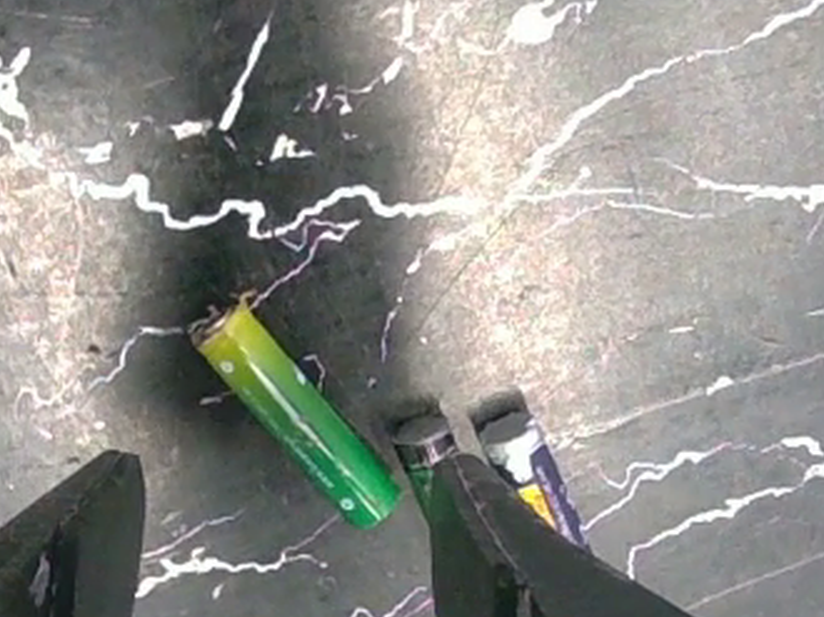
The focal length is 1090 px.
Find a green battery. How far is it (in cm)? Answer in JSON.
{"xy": [235, 340], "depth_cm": 17.0}
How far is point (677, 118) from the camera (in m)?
0.170
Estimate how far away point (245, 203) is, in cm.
17.1
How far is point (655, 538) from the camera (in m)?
0.194
